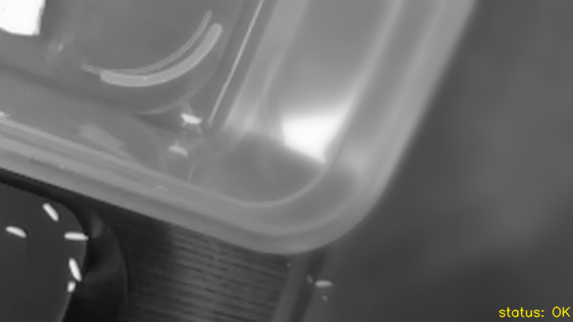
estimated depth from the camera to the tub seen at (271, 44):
22 centimeters
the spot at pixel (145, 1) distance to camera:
21 centimeters
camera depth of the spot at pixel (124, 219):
22 centimeters
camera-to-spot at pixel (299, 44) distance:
22 centimeters
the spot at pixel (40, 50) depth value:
20 centimeters
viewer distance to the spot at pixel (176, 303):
23 centimeters
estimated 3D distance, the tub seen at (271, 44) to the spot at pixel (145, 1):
4 centimeters
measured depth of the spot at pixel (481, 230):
25 centimeters
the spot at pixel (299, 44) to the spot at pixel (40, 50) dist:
8 centimeters
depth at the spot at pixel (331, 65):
23 centimeters
